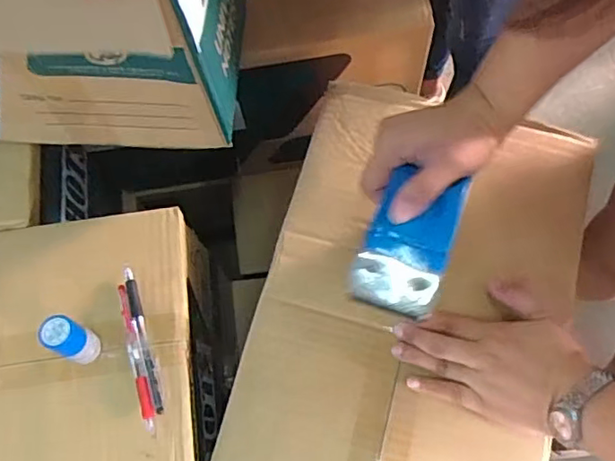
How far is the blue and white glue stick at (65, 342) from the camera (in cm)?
48.0
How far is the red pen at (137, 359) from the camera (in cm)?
50.0
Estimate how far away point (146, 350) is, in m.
0.501
